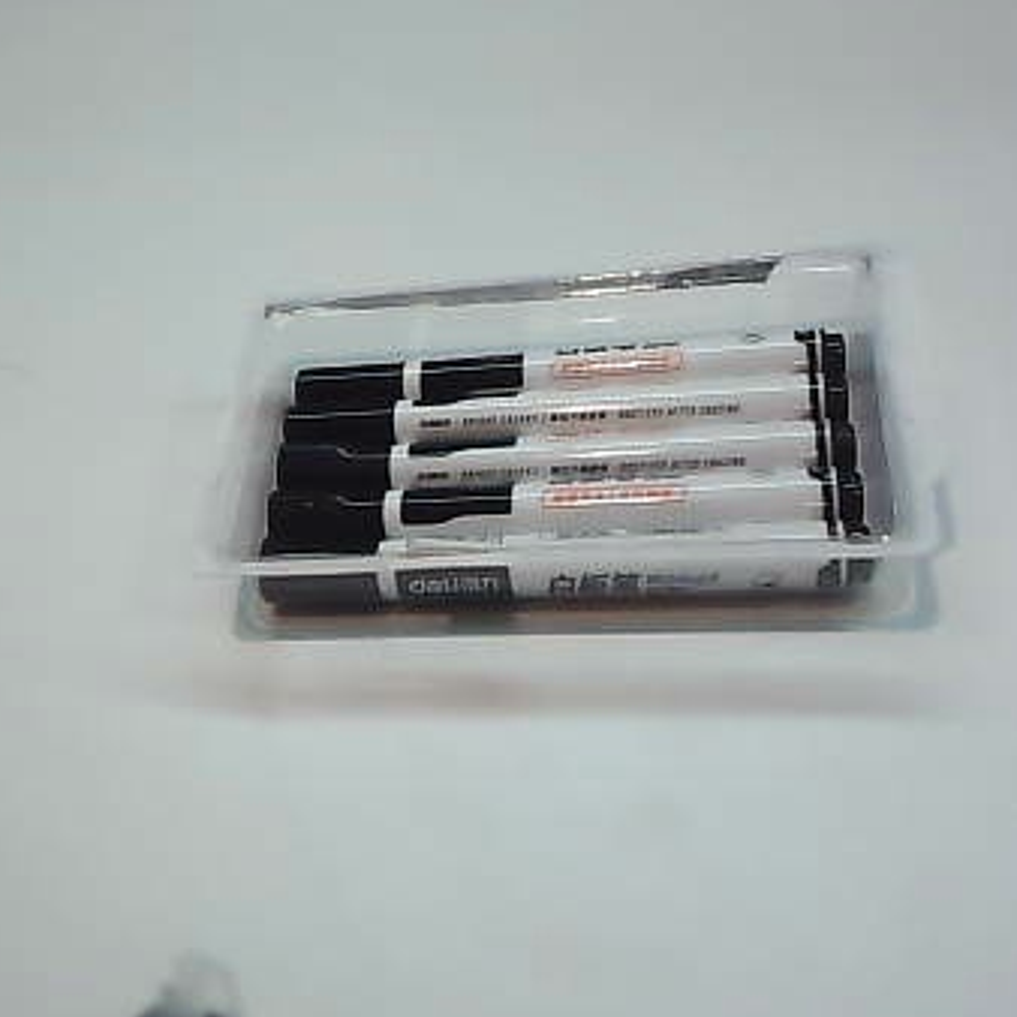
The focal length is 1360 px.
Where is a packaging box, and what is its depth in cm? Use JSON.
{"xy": [892, 549], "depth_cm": 30.5}
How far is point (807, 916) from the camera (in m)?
0.27
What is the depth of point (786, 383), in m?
0.34
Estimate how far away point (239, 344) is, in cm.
42.5
